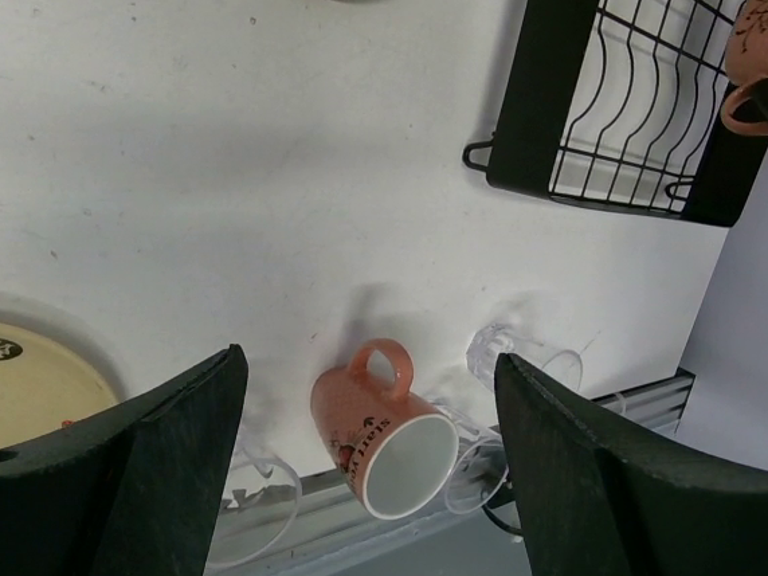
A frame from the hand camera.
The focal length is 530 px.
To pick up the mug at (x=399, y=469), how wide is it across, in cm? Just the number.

6.4

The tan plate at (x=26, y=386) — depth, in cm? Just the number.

24.4

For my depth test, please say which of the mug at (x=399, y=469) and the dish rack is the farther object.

dish rack

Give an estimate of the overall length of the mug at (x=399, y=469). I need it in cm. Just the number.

9.7

